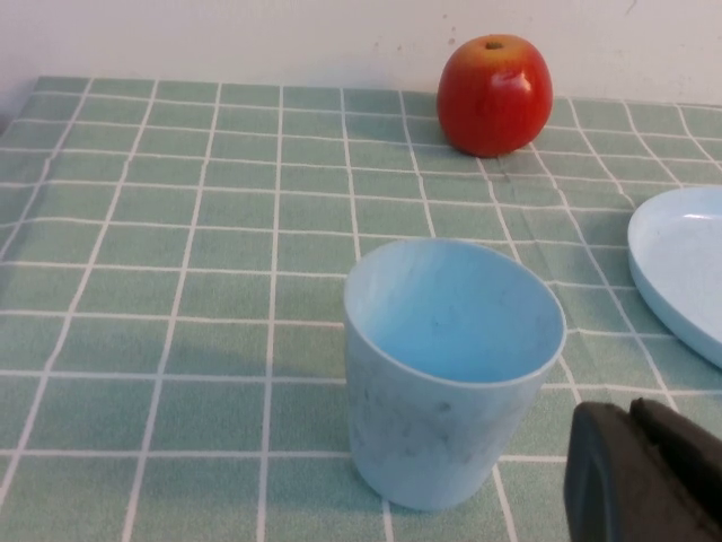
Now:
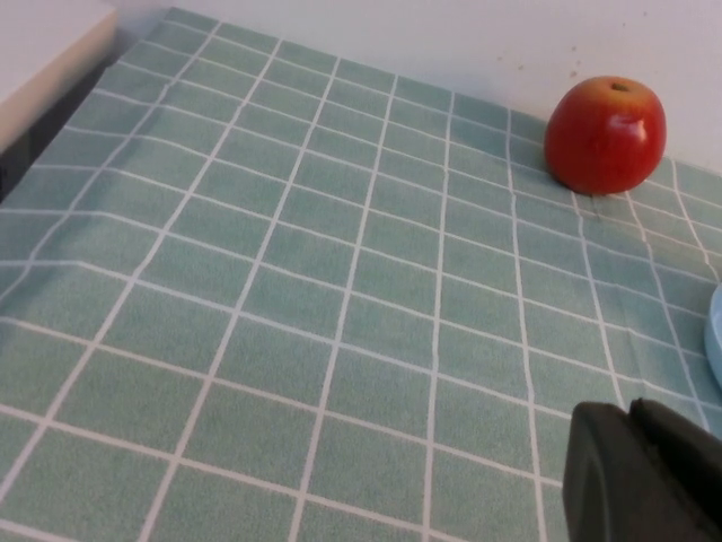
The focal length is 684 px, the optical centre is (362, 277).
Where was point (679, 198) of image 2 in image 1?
[583, 135]
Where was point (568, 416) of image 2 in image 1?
[511, 386]
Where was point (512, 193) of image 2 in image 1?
[419, 175]
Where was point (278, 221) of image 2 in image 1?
[187, 270]
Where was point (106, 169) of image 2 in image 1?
[1, 265]
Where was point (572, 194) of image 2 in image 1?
[478, 161]
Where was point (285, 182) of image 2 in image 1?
[188, 227]
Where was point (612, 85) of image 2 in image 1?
[485, 45]
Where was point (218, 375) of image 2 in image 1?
[152, 448]
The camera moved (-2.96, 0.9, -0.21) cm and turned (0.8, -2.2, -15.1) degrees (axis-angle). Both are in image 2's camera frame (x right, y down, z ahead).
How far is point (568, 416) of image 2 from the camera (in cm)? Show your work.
In image 1: (511, 386)
Lens distortion: small
Without the rotation = (511, 386) rotated by (-0.8, 2.2, 15.1) degrees = (504, 436)
Shift in x = 504 − 568 = -64 px
Pixels from centre = 504 − 362 = 142 px
Depth = (focal length × move right − pixels from centre × move ahead) / shift = (684 × (-2.96) − 142 × (-0.21)) / (-64) = (-2024.64 − (-29.82)) / (-64) = -1994.82 / (-64) = 31.2 cm
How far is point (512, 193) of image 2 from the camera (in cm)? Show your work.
In image 1: (419, 175)
Lens distortion: small
Without the rotation = (419, 175) rotated by (-0.8, 2.2, 15.1) degrees = (469, 206)
Shift in x = 469 − 512 = -43 px
Pixels from centre = 469 − 362 = 107 px
Depth = (focal length × move right − pixels from centre × move ahead) / shift = (684 × (-2.96) − 107 × (-0.21)) / (-43) = (-2024.64 − (-22.47)) / (-43) = -2002.17 / (-43) = 46.6 cm
